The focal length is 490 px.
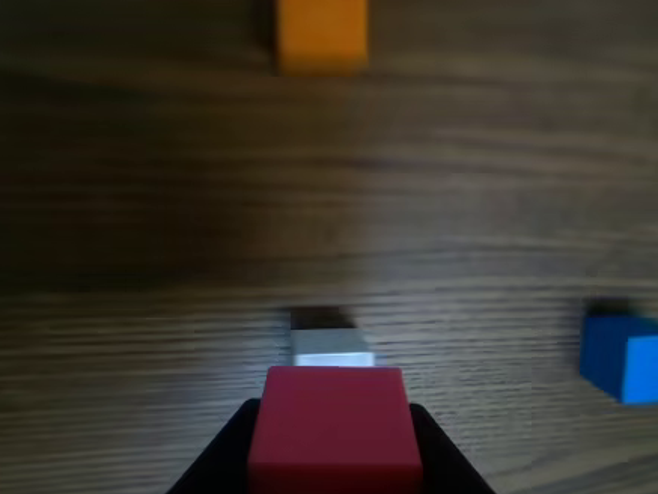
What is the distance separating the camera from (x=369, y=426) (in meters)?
0.080

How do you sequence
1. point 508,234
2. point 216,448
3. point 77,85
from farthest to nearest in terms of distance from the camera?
point 508,234 → point 77,85 → point 216,448

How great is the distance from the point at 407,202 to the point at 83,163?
116 mm

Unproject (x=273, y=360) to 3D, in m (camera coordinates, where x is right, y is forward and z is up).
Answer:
(-0.021, 0.185, -0.043)

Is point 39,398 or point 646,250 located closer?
point 39,398

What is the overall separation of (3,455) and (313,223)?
5.61 inches

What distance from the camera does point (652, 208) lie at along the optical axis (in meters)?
0.197

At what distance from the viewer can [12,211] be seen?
167mm

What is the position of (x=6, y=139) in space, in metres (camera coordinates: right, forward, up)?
(-0.109, 0.164, 0.036)

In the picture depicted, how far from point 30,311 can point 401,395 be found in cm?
14.5

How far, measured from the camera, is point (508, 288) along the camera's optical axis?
19.3cm

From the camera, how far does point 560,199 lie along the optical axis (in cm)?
19.2

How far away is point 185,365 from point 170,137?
8.3cm

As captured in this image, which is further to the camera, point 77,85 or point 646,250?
point 646,250

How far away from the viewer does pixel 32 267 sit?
17.0cm

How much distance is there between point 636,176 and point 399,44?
0.109 meters

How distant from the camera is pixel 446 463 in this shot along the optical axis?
72 mm

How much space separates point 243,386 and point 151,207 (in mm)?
75

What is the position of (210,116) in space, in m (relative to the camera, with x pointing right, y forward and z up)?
(-0.042, 0.171, 0.046)

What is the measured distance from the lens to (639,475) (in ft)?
0.699

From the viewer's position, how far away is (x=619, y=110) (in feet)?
0.625

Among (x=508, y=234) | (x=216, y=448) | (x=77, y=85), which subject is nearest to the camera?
(x=216, y=448)

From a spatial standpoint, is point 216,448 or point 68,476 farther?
point 68,476
